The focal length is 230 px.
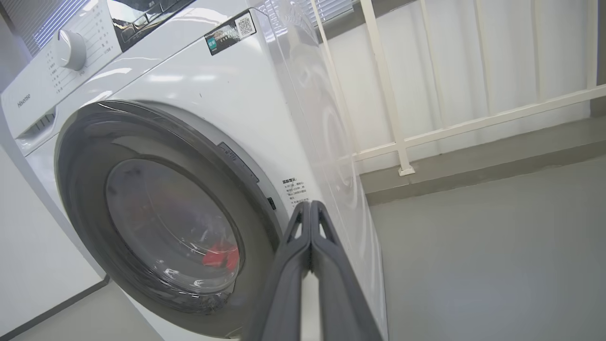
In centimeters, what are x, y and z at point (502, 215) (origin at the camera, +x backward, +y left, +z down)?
(-72.6, -65.2, 15.0)

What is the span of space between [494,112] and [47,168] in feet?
4.756

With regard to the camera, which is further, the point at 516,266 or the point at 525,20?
the point at 525,20

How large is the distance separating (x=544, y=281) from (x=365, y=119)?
791 mm

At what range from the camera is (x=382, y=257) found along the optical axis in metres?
0.760

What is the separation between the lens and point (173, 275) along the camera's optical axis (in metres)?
0.494

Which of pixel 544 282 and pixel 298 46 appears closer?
pixel 298 46

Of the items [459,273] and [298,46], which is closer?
[298,46]

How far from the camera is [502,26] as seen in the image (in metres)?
0.856

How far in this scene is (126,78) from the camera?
12.65 inches

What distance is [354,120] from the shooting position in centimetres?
106.7

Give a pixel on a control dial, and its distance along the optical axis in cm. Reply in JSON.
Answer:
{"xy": [70, 49], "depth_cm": 30.9}

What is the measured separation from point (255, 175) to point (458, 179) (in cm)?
94.8

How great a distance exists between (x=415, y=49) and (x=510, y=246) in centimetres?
79.0

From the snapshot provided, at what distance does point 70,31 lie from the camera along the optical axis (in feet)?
1.071

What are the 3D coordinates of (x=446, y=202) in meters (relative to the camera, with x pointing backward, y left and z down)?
(-0.890, -0.565, 0.130)

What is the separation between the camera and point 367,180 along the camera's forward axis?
1.155 metres

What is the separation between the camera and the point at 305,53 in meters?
0.380
